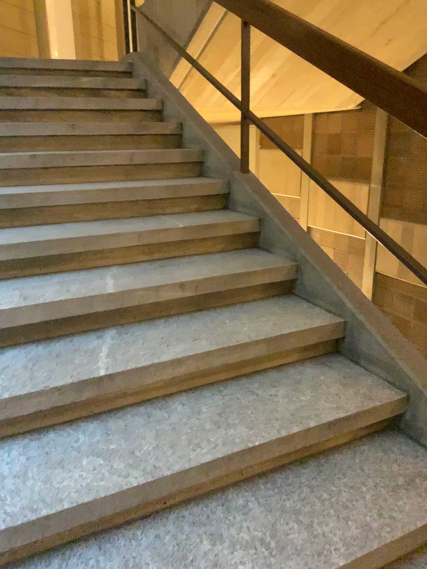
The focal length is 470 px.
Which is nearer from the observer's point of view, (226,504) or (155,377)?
(226,504)

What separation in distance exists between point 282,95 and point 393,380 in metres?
3.28

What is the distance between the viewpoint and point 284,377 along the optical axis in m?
1.72

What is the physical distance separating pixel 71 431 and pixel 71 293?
498mm

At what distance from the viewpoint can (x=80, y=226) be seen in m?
2.09

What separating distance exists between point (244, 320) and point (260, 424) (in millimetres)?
493

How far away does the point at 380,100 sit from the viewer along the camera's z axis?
1565 millimetres

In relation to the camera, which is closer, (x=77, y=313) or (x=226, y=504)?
(x=226, y=504)

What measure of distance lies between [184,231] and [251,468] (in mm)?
1108

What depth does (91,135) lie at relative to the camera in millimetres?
2754

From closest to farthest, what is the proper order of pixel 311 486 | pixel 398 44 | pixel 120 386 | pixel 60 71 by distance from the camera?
pixel 311 486
pixel 120 386
pixel 60 71
pixel 398 44

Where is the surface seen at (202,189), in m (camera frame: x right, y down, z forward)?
(-0.05, -0.47, 2.51)

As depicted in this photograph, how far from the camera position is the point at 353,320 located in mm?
1810

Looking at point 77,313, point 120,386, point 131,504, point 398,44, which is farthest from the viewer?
point 398,44

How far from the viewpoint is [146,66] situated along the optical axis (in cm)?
353

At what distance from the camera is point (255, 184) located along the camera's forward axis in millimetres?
2449

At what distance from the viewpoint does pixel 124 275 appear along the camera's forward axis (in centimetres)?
190

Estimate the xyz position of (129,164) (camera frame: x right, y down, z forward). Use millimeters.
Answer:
(-463, -631, 2623)

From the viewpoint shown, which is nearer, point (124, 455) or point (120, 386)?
point (124, 455)

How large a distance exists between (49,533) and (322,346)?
45.0 inches

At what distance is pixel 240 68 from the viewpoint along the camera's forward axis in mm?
2824

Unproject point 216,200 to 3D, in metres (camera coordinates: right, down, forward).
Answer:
(0.02, -0.42, 2.56)

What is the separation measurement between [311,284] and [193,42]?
2.20 metres
